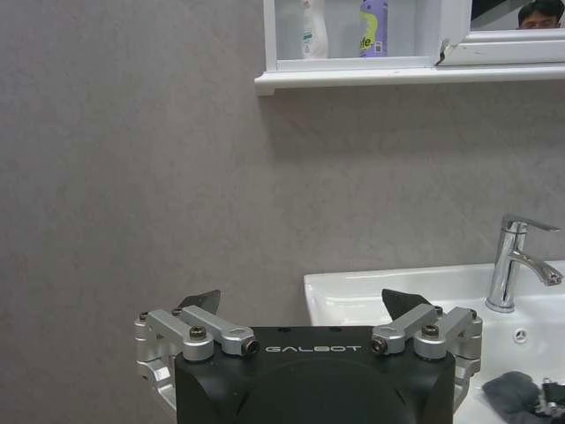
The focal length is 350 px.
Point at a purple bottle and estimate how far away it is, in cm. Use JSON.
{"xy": [373, 43], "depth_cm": 56.8}
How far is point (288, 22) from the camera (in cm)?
63.1
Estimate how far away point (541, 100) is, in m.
0.678
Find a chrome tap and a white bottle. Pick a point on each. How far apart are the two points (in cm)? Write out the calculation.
Chrome tap: pixel (510, 255), depth: about 64.9 cm
White bottle: pixel (314, 37), depth: about 56.3 cm
Offset across the image: about 52.3 cm
Depth offset = 64.9 - 56.3 = 8.6 cm
Distance = sqrt(offset across the image^2 + depth offset^2) = sqrt(52.3^2 + 8.6^2) = 53.0 cm
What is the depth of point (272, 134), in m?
0.671
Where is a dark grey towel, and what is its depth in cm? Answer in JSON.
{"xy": [513, 393], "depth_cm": 58.3}
